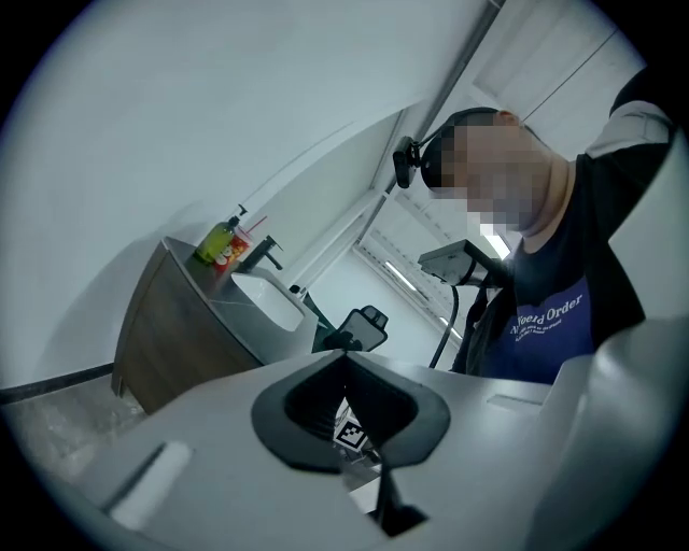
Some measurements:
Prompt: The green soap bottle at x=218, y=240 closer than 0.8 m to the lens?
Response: yes

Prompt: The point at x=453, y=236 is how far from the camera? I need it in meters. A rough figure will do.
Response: 2.22 m

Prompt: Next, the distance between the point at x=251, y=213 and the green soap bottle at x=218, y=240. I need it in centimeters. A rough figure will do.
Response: 27 cm

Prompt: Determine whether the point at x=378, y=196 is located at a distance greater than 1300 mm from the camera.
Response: yes

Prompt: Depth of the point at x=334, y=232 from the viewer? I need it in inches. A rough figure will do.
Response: 86 in

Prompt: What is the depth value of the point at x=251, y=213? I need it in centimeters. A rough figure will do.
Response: 59 cm

